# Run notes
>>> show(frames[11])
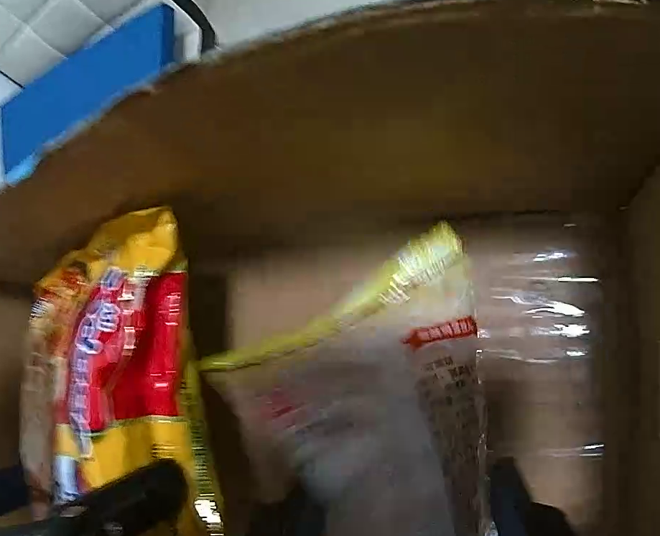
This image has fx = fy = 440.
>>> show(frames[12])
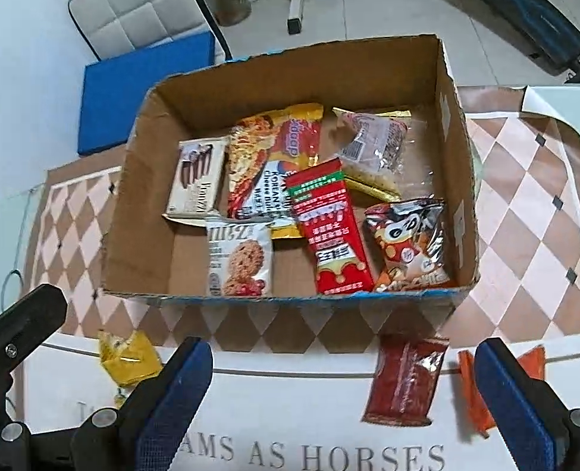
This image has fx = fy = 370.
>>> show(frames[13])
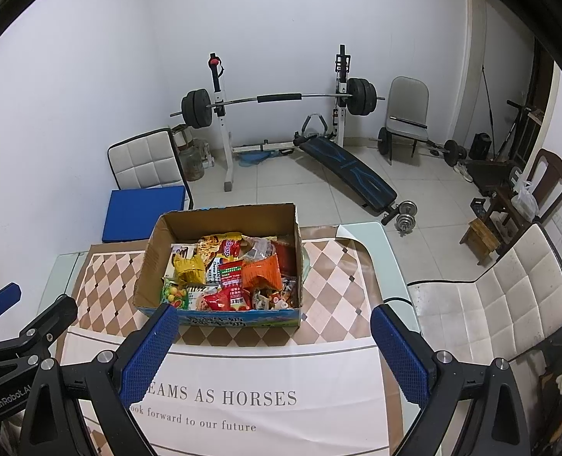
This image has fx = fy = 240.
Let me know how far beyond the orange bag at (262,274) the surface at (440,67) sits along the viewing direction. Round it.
106 cm

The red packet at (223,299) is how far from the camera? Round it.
45 cm

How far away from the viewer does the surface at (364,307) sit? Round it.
47 cm

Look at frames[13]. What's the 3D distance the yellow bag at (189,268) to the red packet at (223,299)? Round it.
10 cm

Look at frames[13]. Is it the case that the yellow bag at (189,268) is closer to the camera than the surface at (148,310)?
no

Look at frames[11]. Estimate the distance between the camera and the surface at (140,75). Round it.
59 cm

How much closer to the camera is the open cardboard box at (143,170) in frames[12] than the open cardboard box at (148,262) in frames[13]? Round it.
8 cm

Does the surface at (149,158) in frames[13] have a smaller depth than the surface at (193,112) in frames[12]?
no

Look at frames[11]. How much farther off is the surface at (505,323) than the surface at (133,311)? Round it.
3 cm

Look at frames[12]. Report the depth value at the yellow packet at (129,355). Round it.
38 cm

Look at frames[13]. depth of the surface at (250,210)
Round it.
54 cm

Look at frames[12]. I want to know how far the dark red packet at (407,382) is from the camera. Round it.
29 cm

